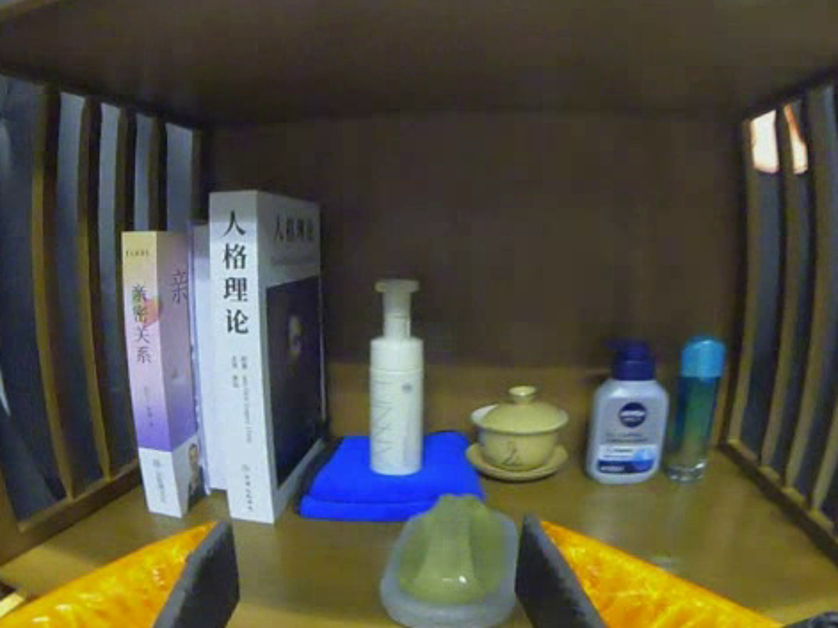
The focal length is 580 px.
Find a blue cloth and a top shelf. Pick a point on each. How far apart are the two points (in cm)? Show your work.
Blue cloth: pixel (372, 484), depth ~ 41.2 cm
Top shelf: pixel (461, 6), depth ~ 26.7 cm
Gap across the image ~ 33.6 cm
Depth gap = 41.2 - 26.7 = 14.5 cm
Distance = sqrt(gap across the image**2 + depth gap**2) = sqrt(33.6**2 + 14.5**2) = 36.6 cm
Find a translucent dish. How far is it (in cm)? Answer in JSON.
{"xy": [449, 564], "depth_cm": 27.6}
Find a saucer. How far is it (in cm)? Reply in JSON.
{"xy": [518, 475], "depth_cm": 44.8}
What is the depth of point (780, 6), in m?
0.208
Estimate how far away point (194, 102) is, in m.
0.447
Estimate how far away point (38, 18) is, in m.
0.239
